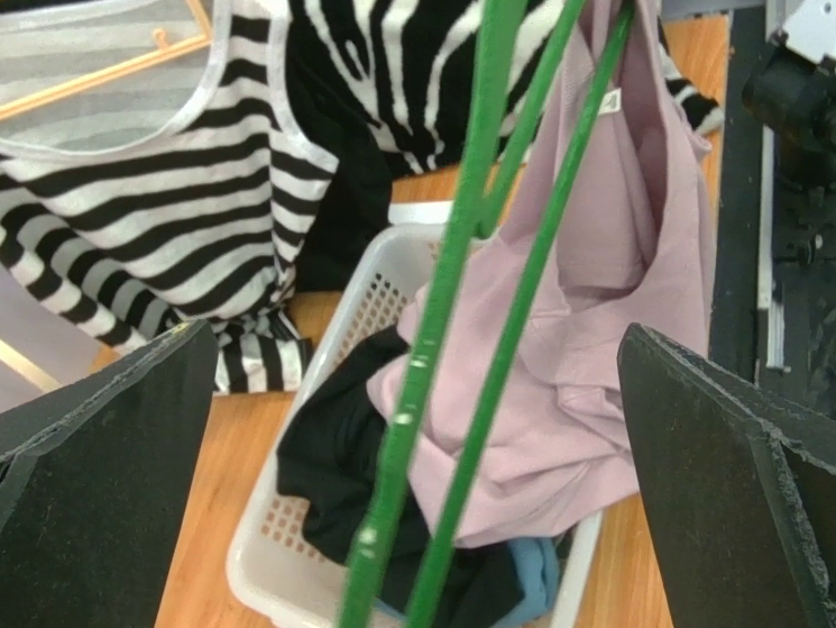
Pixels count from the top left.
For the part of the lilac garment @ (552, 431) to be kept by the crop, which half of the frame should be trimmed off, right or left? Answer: left
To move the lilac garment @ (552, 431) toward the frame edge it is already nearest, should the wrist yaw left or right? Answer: left
